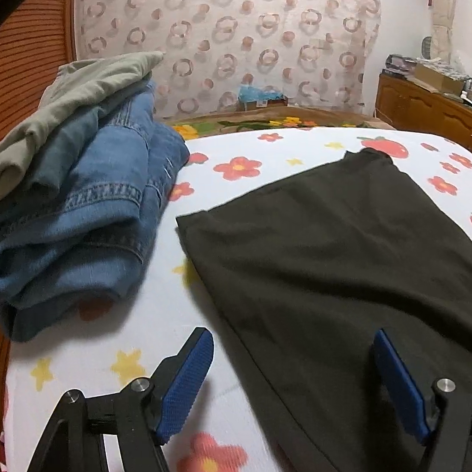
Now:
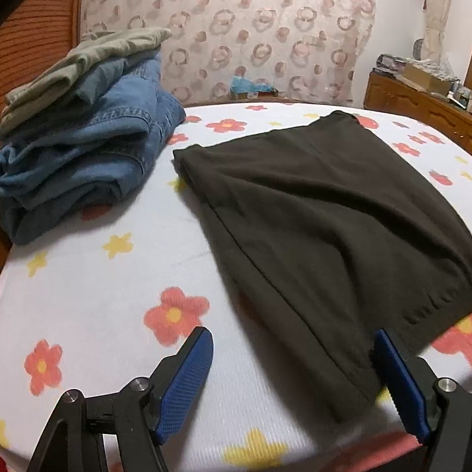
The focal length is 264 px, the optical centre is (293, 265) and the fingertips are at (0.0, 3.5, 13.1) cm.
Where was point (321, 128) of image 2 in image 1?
[350, 171]
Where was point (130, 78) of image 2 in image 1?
[110, 131]
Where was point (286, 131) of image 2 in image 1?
[309, 175]
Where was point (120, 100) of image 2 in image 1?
[97, 173]
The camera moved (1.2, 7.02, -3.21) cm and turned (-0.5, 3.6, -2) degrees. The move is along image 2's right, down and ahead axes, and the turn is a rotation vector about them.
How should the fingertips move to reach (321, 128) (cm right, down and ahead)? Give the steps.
Same point in image 1: (350, 171)
Lens distortion: too large to triangulate
Estimated depth ≈ 28.5 cm
Right of the camera ≈ 3.4 cm
Down from the camera ≈ -16.4 cm
From the fingertips = (right, down, depth) - fingertips = (3.4, -16.4, 28.5) - (0.0, 3.5, 13.1) = (3.4, -19.9, 15.4) cm
Would closing now pinch that exact spot? no
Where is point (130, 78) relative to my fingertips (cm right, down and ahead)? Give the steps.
Same point in image 1: (110, 131)
Lens distortion: too large to triangulate
Estimated depth ≈ 16.2 cm
Right of the camera ≈ -15.1 cm
Down from the camera ≈ -17.4 cm
From the fingertips = (right, down, depth) - fingertips = (-15.1, -17.4, 16.2) - (0.0, 3.5, 13.1) = (-15.1, -20.9, 3.1) cm
Would closing now pinch that exact spot? no
